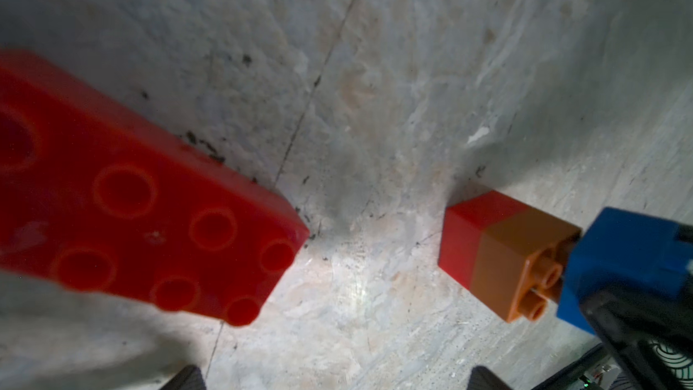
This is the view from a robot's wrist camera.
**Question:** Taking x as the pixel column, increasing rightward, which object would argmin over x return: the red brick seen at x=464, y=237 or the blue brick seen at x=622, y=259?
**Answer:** The red brick.

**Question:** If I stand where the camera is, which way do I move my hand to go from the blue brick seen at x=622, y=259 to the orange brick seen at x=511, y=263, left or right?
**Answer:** Left.

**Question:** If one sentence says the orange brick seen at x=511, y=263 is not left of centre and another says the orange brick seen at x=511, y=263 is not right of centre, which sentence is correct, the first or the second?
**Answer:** The first.

